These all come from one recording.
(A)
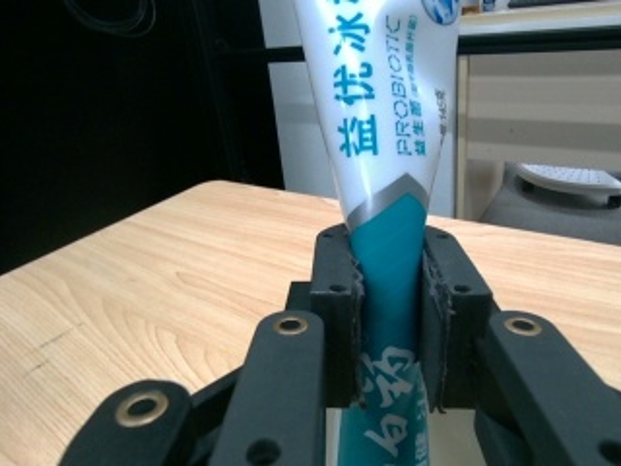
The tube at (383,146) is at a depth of 9 centimeters.
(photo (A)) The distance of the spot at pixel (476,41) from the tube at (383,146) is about 98 centimeters.
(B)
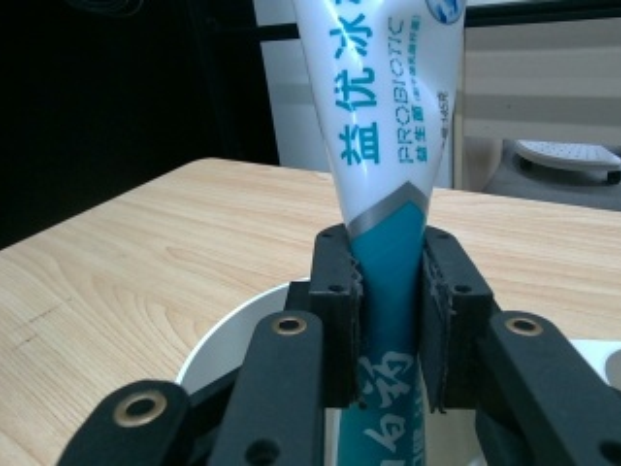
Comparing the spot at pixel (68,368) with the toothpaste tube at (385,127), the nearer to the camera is the toothpaste tube at (385,127).
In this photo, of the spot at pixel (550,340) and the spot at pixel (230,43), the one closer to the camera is the spot at pixel (550,340).
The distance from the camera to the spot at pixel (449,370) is 8 centimeters.
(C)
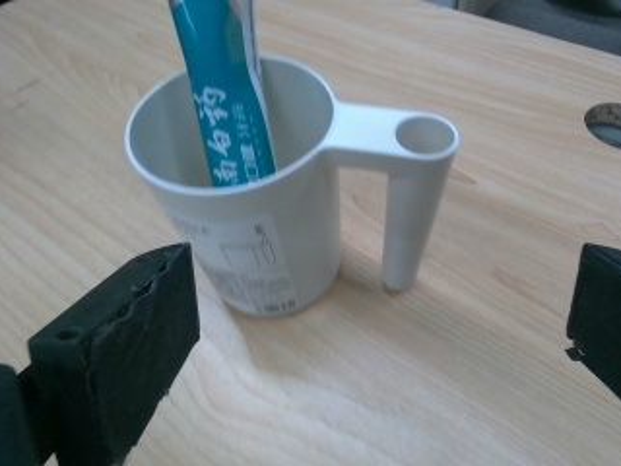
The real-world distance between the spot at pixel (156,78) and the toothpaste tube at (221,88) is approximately 23 centimeters.
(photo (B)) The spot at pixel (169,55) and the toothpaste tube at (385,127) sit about 148 centimeters from each other.
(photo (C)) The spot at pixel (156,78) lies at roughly 35 centimeters from the camera.
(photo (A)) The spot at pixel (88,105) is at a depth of 121 centimeters.
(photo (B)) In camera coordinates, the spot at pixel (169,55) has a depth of 138 centimeters.
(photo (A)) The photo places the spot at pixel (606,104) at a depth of 107 centimeters.
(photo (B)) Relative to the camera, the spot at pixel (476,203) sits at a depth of 36 centimeters.
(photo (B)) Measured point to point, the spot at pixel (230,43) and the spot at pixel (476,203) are 118 centimeters apart.
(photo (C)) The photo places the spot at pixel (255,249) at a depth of 16 centimeters.
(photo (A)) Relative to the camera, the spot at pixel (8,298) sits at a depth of 38 centimeters.
